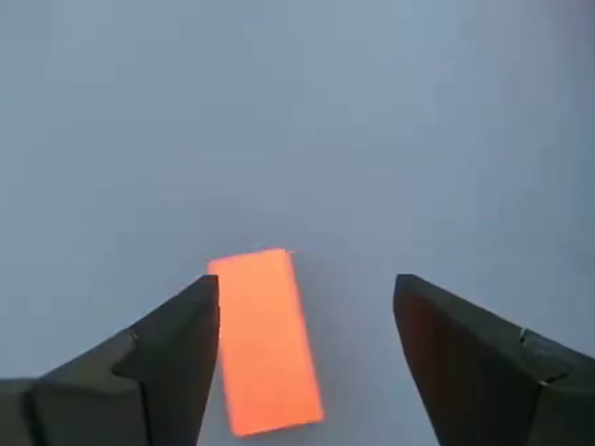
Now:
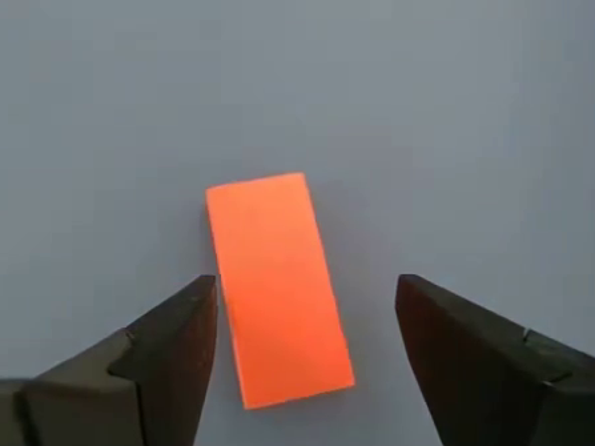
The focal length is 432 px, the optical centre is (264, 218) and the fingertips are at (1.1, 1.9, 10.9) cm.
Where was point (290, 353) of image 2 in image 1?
[267, 392]
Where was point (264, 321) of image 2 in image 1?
[248, 366]
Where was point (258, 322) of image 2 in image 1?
[246, 370]
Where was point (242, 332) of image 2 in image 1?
[232, 377]
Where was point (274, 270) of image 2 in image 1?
[259, 328]
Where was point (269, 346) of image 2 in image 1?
[251, 386]
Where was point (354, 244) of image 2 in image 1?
[330, 308]
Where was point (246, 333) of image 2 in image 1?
[236, 378]
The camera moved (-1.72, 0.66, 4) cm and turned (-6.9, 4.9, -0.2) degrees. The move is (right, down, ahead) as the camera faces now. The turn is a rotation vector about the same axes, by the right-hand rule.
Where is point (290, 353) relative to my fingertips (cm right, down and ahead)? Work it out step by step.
In image 1: (267, 392)
Lens distortion: small
Without the rotation = (267, 392) rotated by (6.9, -4.9, 0.2) degrees = (230, 334)
Disparity in x = 230 - 290 = -60 px
Pixels from centre = 230 - 264 = -34 px
Depth = (focal length · move right - pixels from centre · move ahead) / disparity = (432 · (-1.72) - (-34) · 4) / (-60) = (-743.04 - (-136)) / (-60) = -607.04 / (-60) = 10.1 cm
Right of the camera = (x - centre x) · depth / focal length = (290 - 264) · 10.1 / 432 = 0.6 cm
Down from the camera = (y - centre y) · depth / focal length = (353 - 218) · 10.1 / 432 = 3.2 cm
Offset = (right, down, depth) - fingertips = (0.6, 3.2, 10.1) - (1.1, 1.9, 10.9) = (-0.5, 1.3, -0.8) cm
Between the fingers? yes
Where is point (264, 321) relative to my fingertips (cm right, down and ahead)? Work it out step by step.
In image 1: (248, 366)
Lens distortion: small
Without the rotation = (248, 366) rotated by (6.9, -4.9, 0.2) degrees = (211, 311)
Disparity in x = 211 - 264 = -53 px
Pixels from centre = 211 - 264 = -53 px
Depth = (focal length · move right - pixels from centre · move ahead) / disparity = (432 · (-1.72) - (-53) · 4) / (-53) = (-743.04 - (-212)) / (-53) = -531.04 / (-53) = 10.0 cm
Right of the camera = (x - centre x) · depth / focal length = (264 - 264) · 10.0 / 432 = 0.0 cm
Down from the camera = (y - centre y) · depth / focal length = (321 - 218) · 10.0 / 432 = 2.4 cm
Offset = (right, down, depth) - fingertips = (0.0, 2.4, 10.0) - (1.1, 1.9, 10.9) = (-1.1, 0.5, -0.9) cm
Between the fingers? yes
